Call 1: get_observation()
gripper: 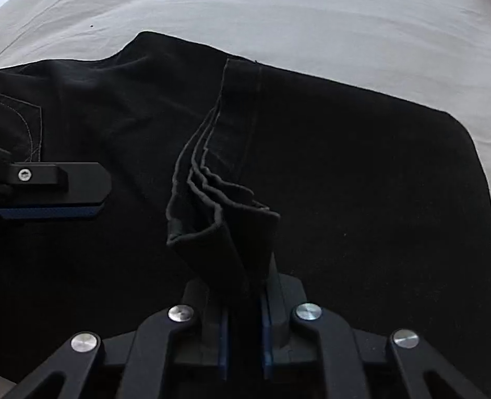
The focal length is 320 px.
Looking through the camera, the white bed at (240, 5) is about 0.326 m away.
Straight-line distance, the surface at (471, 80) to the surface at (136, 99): 0.359 m.
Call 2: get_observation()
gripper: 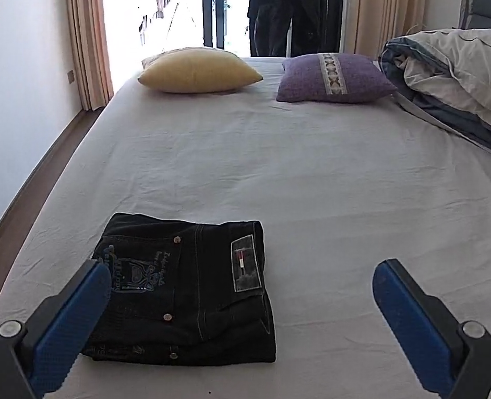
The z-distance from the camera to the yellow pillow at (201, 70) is 1.031 m.
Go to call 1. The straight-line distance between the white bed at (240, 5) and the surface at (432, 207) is 0.303 m.
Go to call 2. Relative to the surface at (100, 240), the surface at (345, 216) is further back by 0.139 m.
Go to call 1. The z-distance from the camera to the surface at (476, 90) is 0.279 m.
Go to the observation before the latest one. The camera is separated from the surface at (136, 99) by 0.207 m.
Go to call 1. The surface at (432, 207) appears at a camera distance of 0.180 m.
